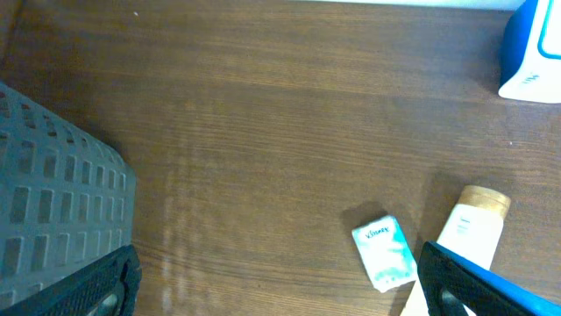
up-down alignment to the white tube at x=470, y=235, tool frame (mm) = down: 145
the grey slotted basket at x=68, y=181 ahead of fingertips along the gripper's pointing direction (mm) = 154
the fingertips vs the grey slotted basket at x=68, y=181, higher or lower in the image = lower
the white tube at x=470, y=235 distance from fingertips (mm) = 313
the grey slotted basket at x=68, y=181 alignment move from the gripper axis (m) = left: 0.197, then down: 0.061
